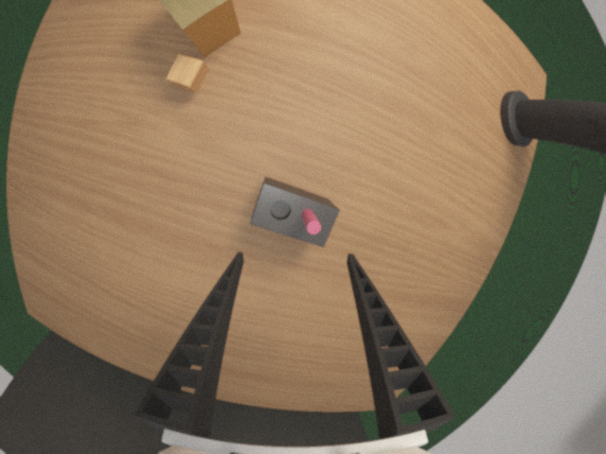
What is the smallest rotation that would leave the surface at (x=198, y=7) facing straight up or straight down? 0°
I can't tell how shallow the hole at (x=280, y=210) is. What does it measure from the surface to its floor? 1.0 cm
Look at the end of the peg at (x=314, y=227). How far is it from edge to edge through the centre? 1.0 cm
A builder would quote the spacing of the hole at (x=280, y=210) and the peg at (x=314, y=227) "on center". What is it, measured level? 2.4 cm
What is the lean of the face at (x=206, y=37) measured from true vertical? 0°
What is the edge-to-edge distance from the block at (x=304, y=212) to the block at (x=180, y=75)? 11.6 cm
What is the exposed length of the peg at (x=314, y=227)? 3.5 cm
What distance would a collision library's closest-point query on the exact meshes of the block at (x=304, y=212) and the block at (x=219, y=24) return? 14.7 cm
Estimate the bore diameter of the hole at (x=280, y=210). 1.8 cm
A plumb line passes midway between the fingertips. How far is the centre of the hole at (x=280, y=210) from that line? 1.5 cm
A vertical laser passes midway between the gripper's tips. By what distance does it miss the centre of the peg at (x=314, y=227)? 1.9 cm
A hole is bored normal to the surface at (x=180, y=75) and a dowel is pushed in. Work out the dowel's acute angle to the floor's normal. 0°
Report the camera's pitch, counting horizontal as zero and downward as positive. 70°
